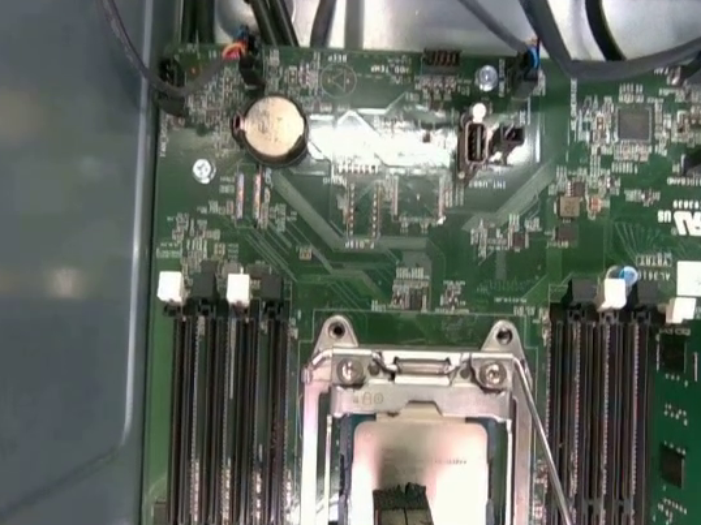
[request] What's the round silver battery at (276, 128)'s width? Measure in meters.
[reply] 0.023 meters.
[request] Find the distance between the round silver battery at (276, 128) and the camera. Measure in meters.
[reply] 0.168 meters.
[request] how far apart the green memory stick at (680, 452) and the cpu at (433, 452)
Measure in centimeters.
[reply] 7.4 centimeters.
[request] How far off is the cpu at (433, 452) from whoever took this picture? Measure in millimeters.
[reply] 164 millimeters.
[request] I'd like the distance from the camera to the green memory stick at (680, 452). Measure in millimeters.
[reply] 153 millimeters.
